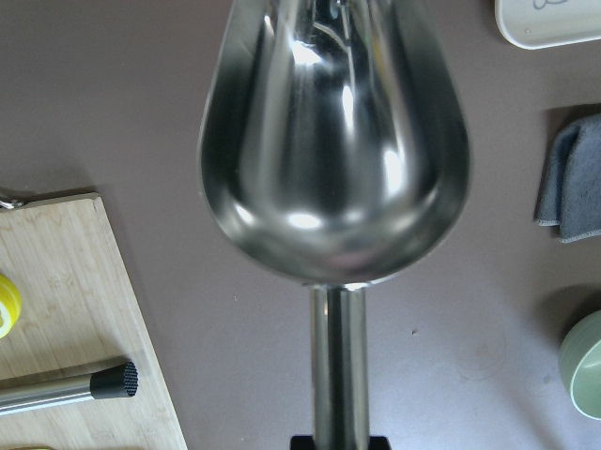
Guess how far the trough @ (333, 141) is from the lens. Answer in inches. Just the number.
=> 5.1
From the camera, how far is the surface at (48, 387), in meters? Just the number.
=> 0.406
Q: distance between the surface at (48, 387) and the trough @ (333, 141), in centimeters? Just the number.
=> 41.1
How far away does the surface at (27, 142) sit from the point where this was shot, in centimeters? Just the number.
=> 35.3
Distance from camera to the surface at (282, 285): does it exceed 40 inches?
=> no
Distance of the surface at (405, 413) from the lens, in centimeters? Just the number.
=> 51.1
